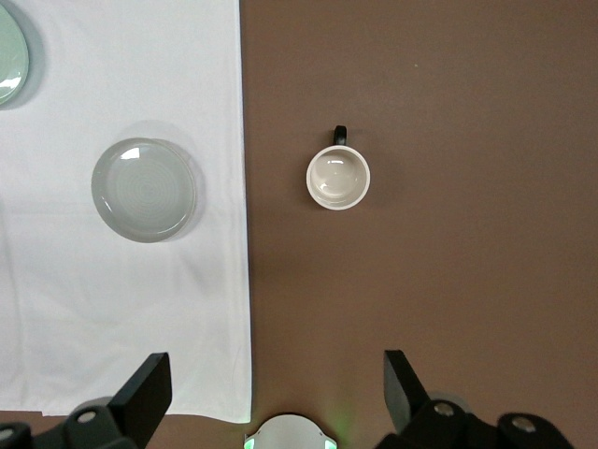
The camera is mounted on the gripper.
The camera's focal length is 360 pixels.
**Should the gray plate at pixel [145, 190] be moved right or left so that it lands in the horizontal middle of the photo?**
Right

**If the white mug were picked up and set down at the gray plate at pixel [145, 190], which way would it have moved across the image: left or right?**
Left

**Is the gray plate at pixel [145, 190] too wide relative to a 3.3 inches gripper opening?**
Yes

